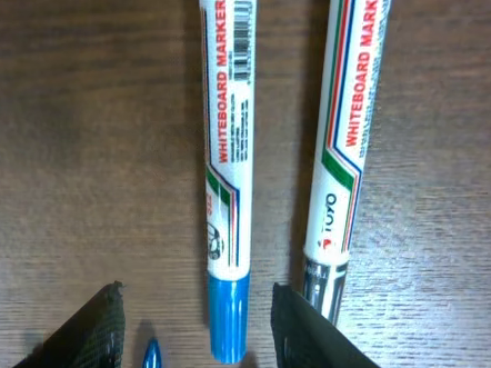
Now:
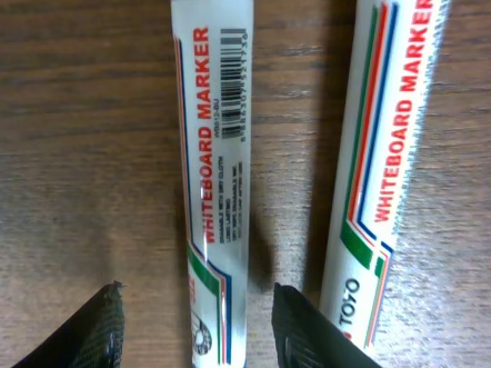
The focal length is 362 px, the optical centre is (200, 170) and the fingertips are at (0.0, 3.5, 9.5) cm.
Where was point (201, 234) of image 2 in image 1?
[217, 155]
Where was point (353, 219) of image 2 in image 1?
[330, 145]
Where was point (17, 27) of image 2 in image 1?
[84, 3]
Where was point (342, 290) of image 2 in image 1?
[324, 204]
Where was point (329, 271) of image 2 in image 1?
[314, 191]
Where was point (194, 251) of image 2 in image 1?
[211, 170]
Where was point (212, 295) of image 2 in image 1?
[224, 206]
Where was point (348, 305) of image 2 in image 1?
[328, 215]
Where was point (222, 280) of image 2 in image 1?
[233, 193]
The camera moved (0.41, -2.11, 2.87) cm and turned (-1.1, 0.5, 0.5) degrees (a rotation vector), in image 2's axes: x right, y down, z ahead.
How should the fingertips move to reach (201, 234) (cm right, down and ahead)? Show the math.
Same point in image 1: (217, 155)
Lens distortion: small
With the camera's turn undone = (217, 155) rotated by (1.1, -0.5, -0.5) degrees = (214, 148)
Shift in y = 148 - 234 = -86 px
Pixels from centre = 148 - 170 = -22 px
Depth = (focal length * move down - pixels from centre * move ahead) / shift = (362 * (-2.11) - (-22) * 2.87) / (-86) = (-763.82 - (-63.14)) / (-86) = -700.68 / (-86) = 8.1 cm
Right of the camera = (x - centre x) * depth / focal length = (201 - 200) * 8.1 / 362 = 0.0 cm
Down from the camera = (y - centre y) * depth / focal length = (234 - 170) * 8.1 / 362 = 1.4 cm
Offset = (right, down, depth) - fingertips = (0.0, 1.4, 8.1) - (0.0, 3.5, 9.5) = (0.0, -2.1, -1.4) cm
Between the fingers? no
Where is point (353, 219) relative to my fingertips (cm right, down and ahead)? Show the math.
Same point in image 1: (330, 145)
Lens distortion: small
With the camera's turn undone = (330, 145) rotated by (1.1, -0.5, -0.5) degrees = (326, 137)
Shift in y = 137 - 219 = -82 px
Pixels from centre = 137 - 170 = -33 px
Depth = (focal length * move down - pixels from centre * move ahead) / shift = (362 * (-2.11) - (-33) * 2.87) / (-82) = (-763.82 - (-94.71)) / (-82) = -669.11 / (-82) = 8.2 cm
Right of the camera = (x - centre x) * depth / focal length = (353 - 200) * 8.2 / 362 = 3.5 cm
Down from the camera = (y - centre y) * depth / focal length = (219 - 170) * 8.2 / 362 = 1.1 cm
Offset = (right, down, depth) - fingertips = (3.5, 1.1, 8.2) - (0.0, 3.5, 9.5) = (3.5, -2.4, -1.3) cm
Between the fingers? no
